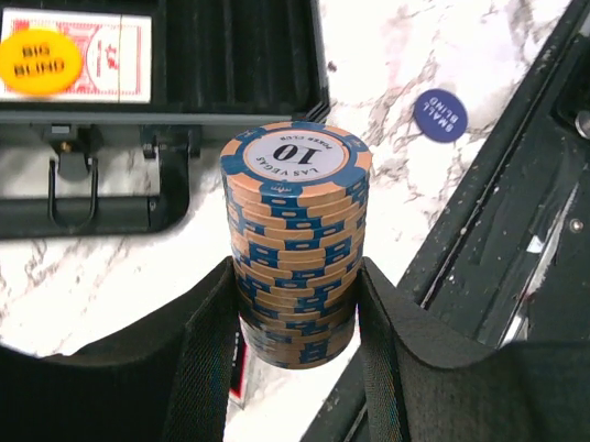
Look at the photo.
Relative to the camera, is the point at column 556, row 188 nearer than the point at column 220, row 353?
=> no
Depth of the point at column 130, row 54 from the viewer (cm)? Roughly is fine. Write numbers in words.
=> twenty-nine centimetres
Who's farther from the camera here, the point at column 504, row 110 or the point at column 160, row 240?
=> the point at column 504, row 110
